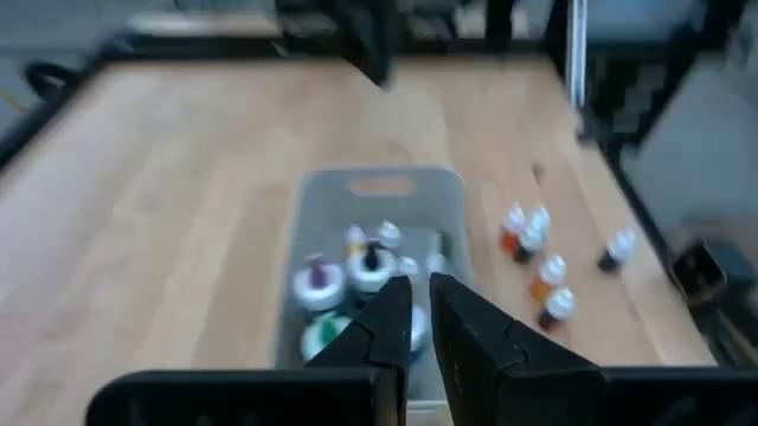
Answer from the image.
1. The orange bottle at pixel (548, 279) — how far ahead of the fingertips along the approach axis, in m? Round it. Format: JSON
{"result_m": 0.19}
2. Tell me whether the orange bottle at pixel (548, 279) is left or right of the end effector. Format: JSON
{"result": "right"}
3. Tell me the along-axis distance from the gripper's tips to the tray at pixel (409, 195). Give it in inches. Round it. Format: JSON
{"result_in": 10}
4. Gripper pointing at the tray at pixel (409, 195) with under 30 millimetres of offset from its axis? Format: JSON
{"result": false}
